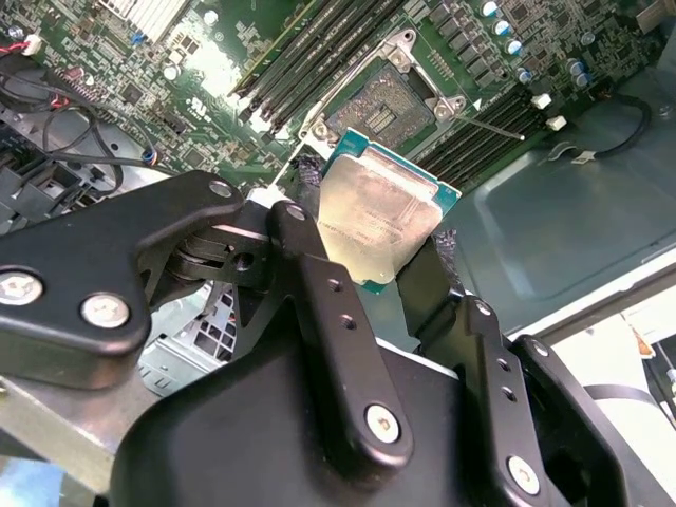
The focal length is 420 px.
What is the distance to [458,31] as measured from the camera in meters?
0.257

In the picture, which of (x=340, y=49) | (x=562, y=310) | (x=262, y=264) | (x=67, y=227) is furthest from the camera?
(x=340, y=49)

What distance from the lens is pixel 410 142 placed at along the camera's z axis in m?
0.301

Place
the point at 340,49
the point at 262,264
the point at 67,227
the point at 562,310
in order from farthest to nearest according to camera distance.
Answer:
the point at 340,49 > the point at 562,310 > the point at 262,264 > the point at 67,227

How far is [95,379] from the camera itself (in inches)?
2.39

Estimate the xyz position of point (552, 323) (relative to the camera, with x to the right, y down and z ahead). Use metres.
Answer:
(0.103, 0.034, 0.198)

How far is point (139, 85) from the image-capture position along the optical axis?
0.285 metres

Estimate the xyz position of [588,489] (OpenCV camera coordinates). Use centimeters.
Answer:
(5.1, 4.8, 8.3)

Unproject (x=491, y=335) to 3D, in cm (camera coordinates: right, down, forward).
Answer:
(4.0, 2.1, 10.7)

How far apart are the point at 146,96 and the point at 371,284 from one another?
0.753 ft

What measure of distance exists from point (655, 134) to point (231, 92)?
25.8 cm

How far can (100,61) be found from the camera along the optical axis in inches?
10.88

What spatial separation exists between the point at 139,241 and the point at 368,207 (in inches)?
3.16

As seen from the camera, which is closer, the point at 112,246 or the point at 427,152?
the point at 112,246

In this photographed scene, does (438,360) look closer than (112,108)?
Yes

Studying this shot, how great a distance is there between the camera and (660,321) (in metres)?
0.423

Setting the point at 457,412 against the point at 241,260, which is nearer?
the point at 457,412

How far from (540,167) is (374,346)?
263 mm

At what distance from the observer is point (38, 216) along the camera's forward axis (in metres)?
0.259

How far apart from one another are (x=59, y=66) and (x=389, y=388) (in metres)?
0.322

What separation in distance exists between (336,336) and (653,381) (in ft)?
1.685

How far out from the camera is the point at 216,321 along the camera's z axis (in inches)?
14.01

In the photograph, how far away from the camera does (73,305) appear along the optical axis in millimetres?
61
